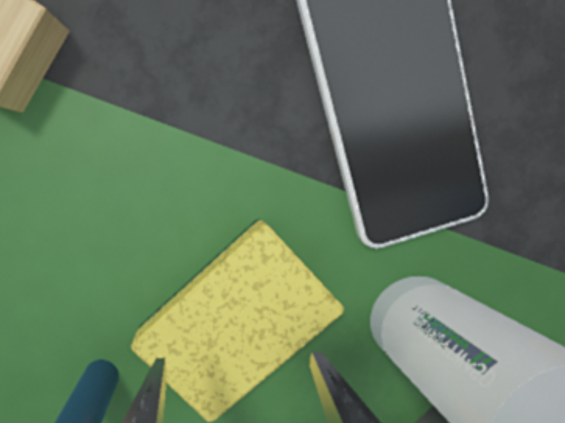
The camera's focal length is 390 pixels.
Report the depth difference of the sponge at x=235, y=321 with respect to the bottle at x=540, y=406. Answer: 6.1 cm
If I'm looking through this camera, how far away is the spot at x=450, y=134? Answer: 22.3 cm
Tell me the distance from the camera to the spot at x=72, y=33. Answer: 18.6 cm
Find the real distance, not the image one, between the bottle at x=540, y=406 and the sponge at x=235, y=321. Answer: 11.9 cm
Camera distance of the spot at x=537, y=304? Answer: 25.7 cm
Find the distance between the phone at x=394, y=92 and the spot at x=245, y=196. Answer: 9.2 cm
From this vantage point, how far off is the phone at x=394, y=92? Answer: 21.4 cm
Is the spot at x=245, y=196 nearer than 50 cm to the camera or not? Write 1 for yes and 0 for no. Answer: 1
